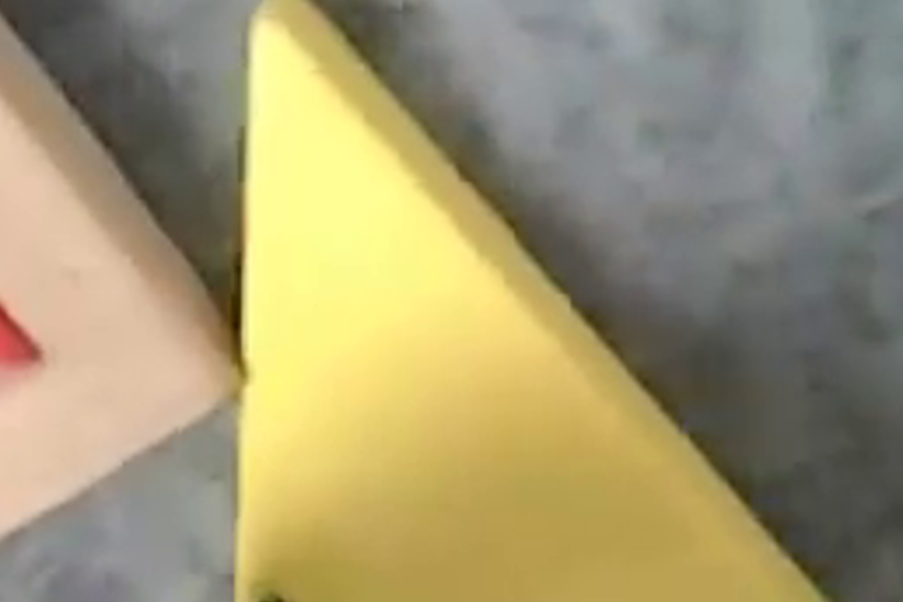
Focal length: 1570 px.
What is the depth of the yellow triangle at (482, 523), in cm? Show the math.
Actual size ≈ 3.6 cm
Edges: (241, 517), (762, 530)
Size in the image = √((762 − 241)² + (530 − 517)²) = 521 px
Depth = focal length × actual size ÷ size in the image = 1570 × 3.6 ÷ 521 = 10.8 cm
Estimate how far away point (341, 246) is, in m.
0.10
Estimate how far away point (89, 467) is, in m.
0.11
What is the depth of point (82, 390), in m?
0.11
